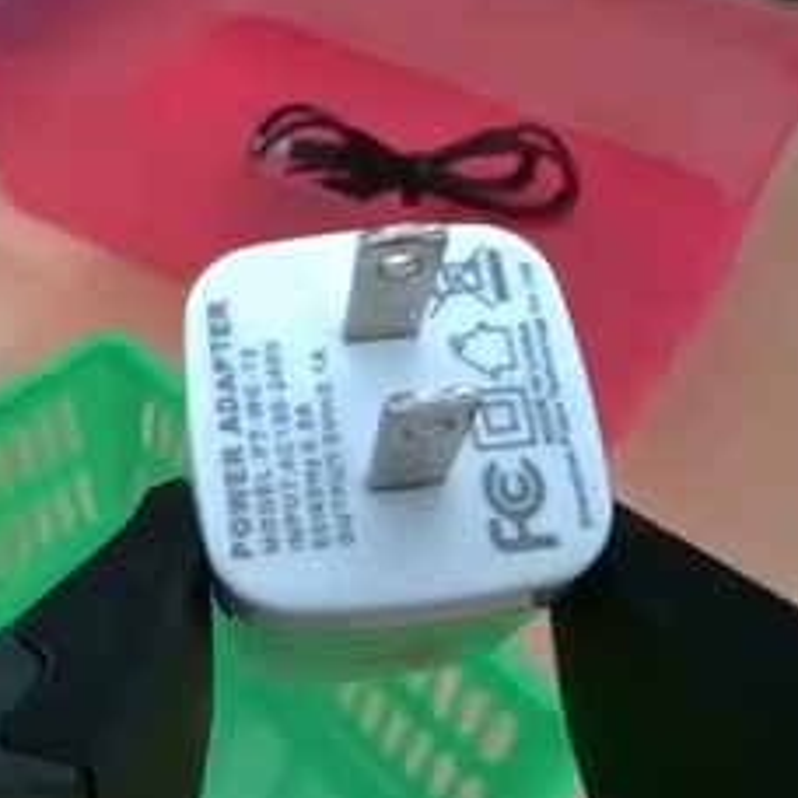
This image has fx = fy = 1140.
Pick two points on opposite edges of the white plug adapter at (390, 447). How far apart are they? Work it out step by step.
Physical size ≈ 3.1 cm
Endpoints: (197, 480), (594, 413)
Apparent size = √((594 - 197)² + (480 - 413)²) = 403 px
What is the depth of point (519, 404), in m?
0.087
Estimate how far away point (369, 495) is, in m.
0.084
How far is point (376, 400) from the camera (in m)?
0.087
